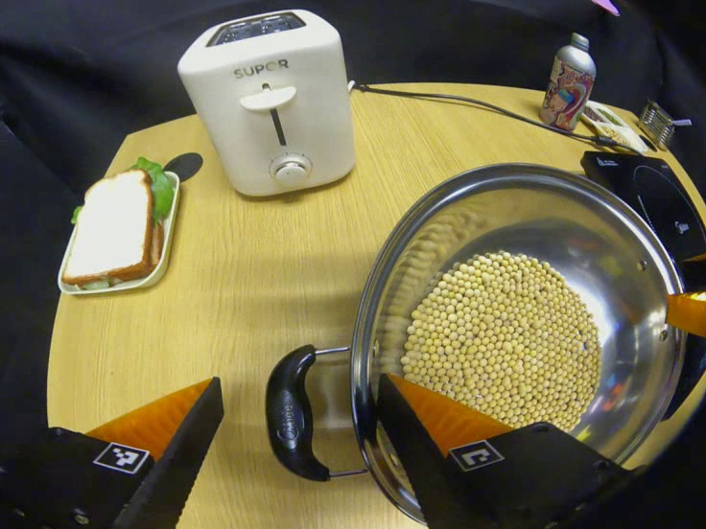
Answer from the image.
Hey, which is nearer the camera, the surface at [490, 304] or the surface at [153, 103]?
[1] the surface at [153, 103]
[2] the surface at [490, 304]

2

If you measured straight from the surface at [490, 304] to the surface at [266, 297] with a ruler, what would you get?
[1] 0.16 meters
[2] 0.09 meters

1

What is the depth value of the surface at [247, 382]?
[1] 0.18 meters
[2] 0.28 meters

1

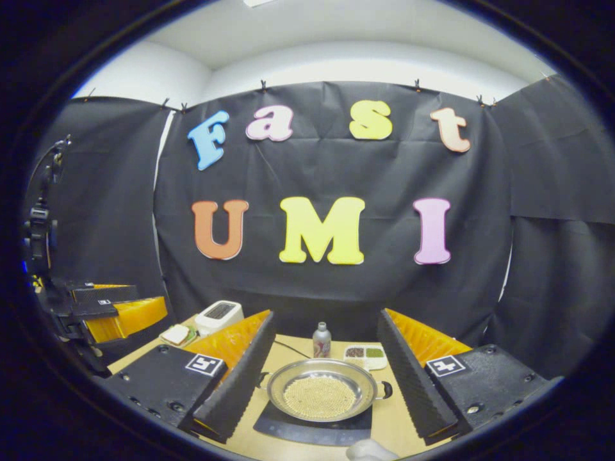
Hey, which is nearer the camera, the surface at [431, 191] or the surface at [286, 159]?
[1] the surface at [431, 191]
[2] the surface at [286, 159]

1

If you measured straight from the surface at [286, 159] to the surface at [187, 162] with a ruler, what would you get?
[1] 1.04 meters
[2] 0.33 meters
[3] 0.58 meters
[4] 1.84 meters

3

What is the depth value of the surface at [428, 128]?
[1] 0.45 meters
[2] 0.74 meters

2

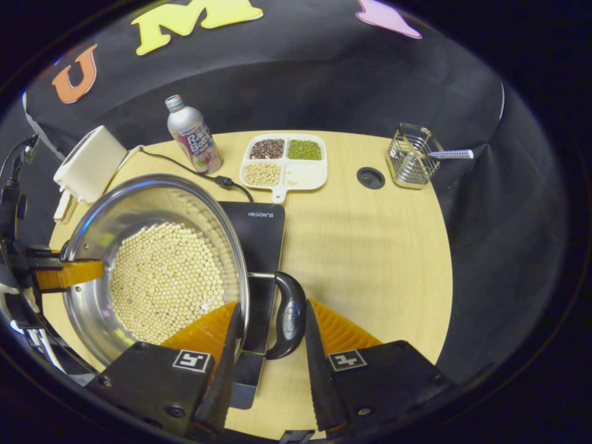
Hey, which is nearer the camera, the surface at [354, 241] or the surface at [226, 257]?
[1] the surface at [354, 241]
[2] the surface at [226, 257]

2

If you measured straight from the surface at [206, 283] to the surface at [226, 257] with a ruler, what would you get?
[1] 0.03 meters
[2] 0.04 meters

2

What is the depth value of the surface at [216, 328]?
[1] 0.09 meters
[2] 0.23 meters
[3] 0.15 meters

1

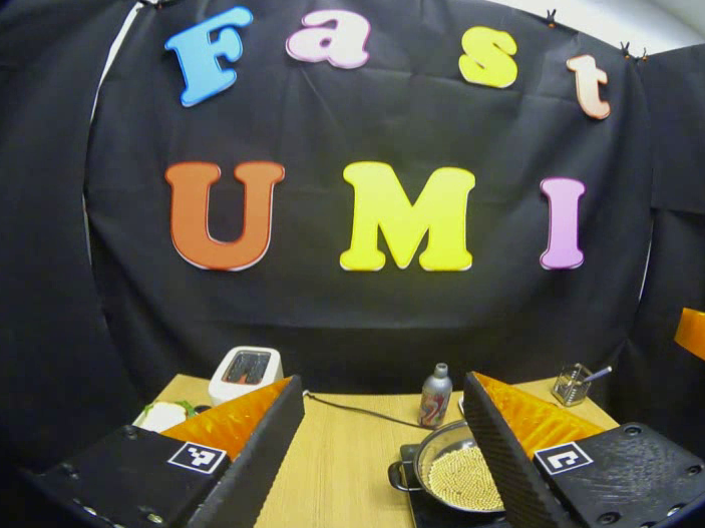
Hey, which is nearer the camera, the surface at [574, 279] or the surface at [174, 381]?
[1] the surface at [174, 381]
[2] the surface at [574, 279]

1

If you measured straight from the surface at [174, 381] to the surface at [483, 235] with a ruler, what would you get?
[1] 0.92 meters
[2] 1.93 meters

1

What is the depth value of the surface at [483, 235]?
[1] 0.78 meters
[2] 1.10 meters

1

